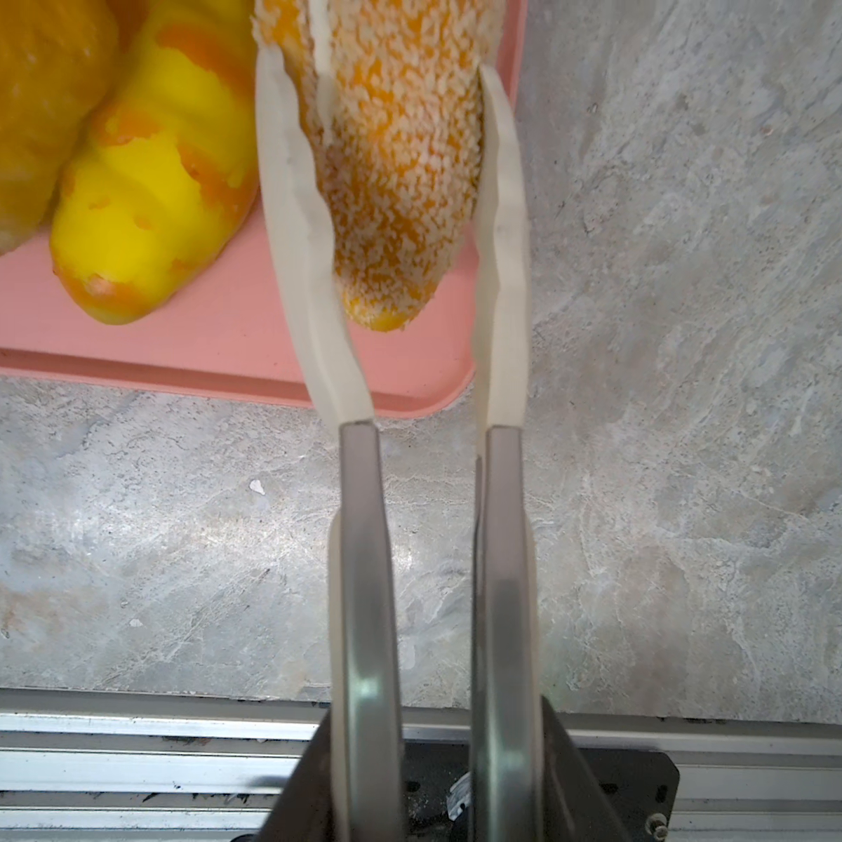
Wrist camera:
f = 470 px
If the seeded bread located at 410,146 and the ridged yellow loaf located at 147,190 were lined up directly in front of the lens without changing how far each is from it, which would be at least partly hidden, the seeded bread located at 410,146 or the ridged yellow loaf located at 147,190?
The ridged yellow loaf
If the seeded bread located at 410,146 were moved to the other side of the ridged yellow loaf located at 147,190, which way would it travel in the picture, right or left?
Left
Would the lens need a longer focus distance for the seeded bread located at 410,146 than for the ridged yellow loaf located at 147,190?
No
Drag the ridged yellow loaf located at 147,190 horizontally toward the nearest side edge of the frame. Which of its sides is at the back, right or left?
Right
